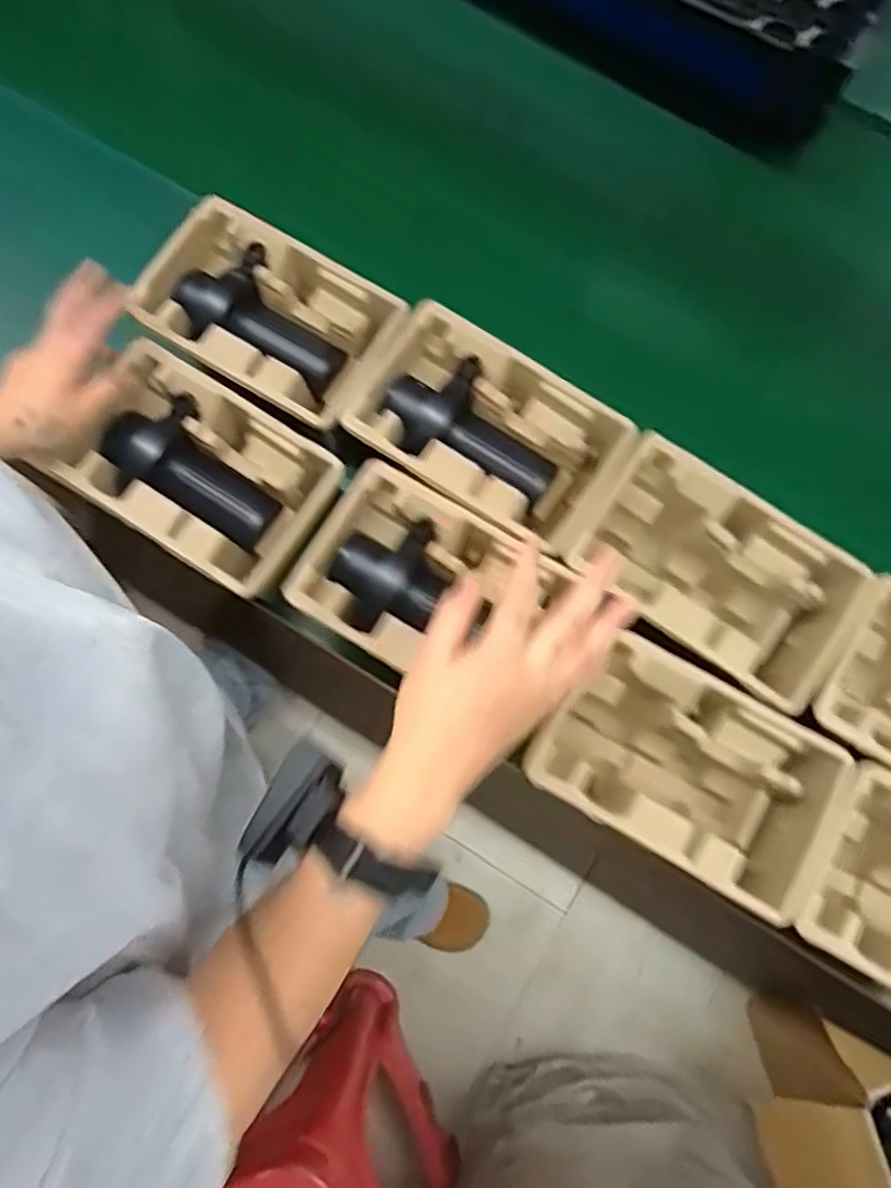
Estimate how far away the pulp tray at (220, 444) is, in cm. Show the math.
Edge pixels: (123, 354), (336, 491)
Physical size ≈ 22.5 cm
Size in pixels = √((336 − 123)² + (491 − 354)²) = 253 px
Focal length ≈ 710 px
Distance from the camera = focal length × physical size / size in pixels = 710 × 22.5 / 253 = 63.1 cm
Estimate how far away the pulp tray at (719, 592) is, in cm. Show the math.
Edge pixels: (605, 500), (838, 649)
Physical size ≈ 25.2 cm
Size in pixels = √((838 − 605)² + (649 − 500)²) = 277 px
Distance from the camera = focal length × physical size / size in pixels = 710 × 25.2 / 277 = 64.6 cm
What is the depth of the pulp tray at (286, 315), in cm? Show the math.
Edge pixels: (166, 241), (379, 369)
Physical size ≈ 23.9 cm
Size in pixels = √((379 − 166)² + (369 − 241)²) = 249 px
Distance from the camera = focal length × physical size / size in pixels = 710 × 23.9 / 249 = 68.1 cm
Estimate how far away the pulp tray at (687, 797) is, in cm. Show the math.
Edge pixels: (569, 698), (828, 850)
Physical size ≈ 26.4 cm
Size in pixels = √((828 − 569)² + (850 − 698)²) = 300 px
Distance from the camera = focal length × physical size / size in pixels = 710 × 26.4 / 300 = 62.5 cm
